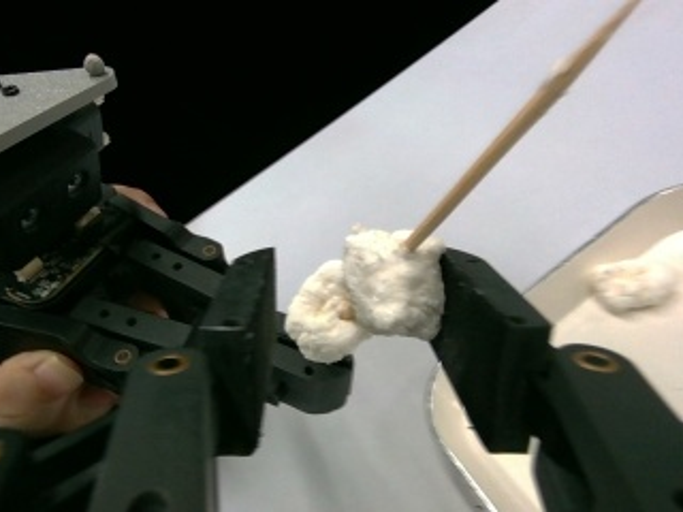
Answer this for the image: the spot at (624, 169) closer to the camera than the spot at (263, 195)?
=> yes
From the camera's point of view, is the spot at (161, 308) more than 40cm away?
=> no
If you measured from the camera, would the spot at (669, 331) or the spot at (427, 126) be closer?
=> the spot at (669, 331)
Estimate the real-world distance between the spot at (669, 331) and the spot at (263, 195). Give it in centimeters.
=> 33.6cm
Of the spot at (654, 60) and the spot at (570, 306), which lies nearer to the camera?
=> the spot at (570, 306)
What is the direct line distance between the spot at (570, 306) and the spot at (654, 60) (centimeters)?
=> 19.4cm
